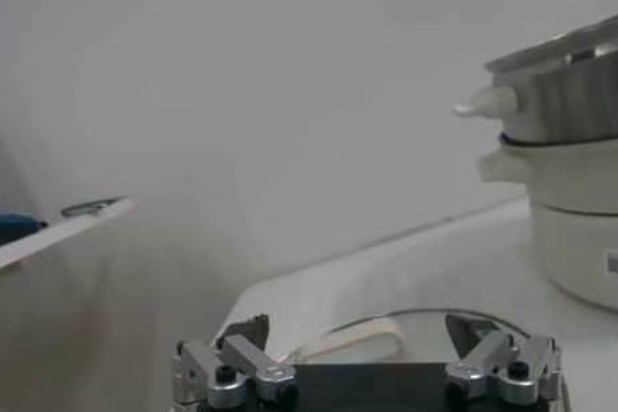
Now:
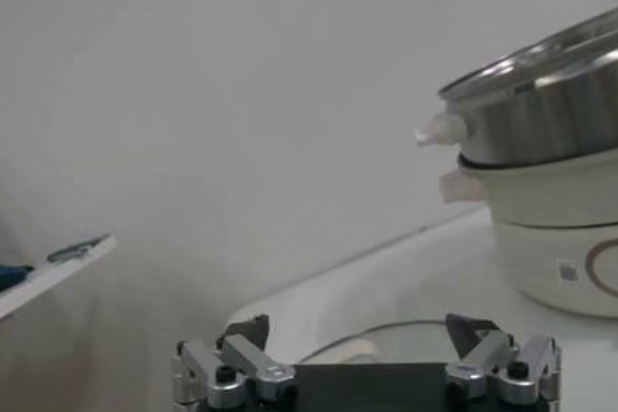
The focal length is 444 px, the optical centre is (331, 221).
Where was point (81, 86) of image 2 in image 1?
[109, 43]
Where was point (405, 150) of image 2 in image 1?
[437, 136]
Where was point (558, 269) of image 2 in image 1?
[605, 260]
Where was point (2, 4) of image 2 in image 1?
out of view
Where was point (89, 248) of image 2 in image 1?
[104, 206]
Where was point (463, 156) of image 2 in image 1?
[505, 135]
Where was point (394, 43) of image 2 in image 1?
[436, 21]
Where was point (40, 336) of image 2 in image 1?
[49, 295]
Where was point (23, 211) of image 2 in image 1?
[41, 167]
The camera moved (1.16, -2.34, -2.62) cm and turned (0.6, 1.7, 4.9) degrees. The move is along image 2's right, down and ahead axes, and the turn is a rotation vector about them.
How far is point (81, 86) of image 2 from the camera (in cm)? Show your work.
Same point in image 1: (109, 43)
Lens distortion: small
Corrected for the turn = (109, 43) rotated by (-0.6, -1.7, -4.9) degrees = (79, 66)
Shift in y = 66 - 86 = -20 px
Pixels from centre = 66 - 221 = -155 px
Depth = (focal length * move down - pixels from centre * move ahead) / shift = (444 * (-2.34) - (-155) * (-2.62)) / (-20) = (-1038.96 - 406.1) / (-20) = -1445.06 / (-20) = 72.3 cm
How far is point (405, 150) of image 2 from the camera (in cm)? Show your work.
Same point in image 1: (437, 136)
Lens distortion: small
Corrected for the turn = (437, 136) rotated by (-0.6, -1.7, -4.9) degrees = (416, 133)
Shift in y = 133 - 150 = -17 px
Pixels from centre = 133 - 221 = -88 px
Depth = (focal length * move down - pixels from centre * move ahead) / shift = (444 * (-2.34) - (-88) * (-2.62)) / (-17) = (-1038.96 - 230.56) / (-17) = -1269.52 / (-17) = 74.7 cm
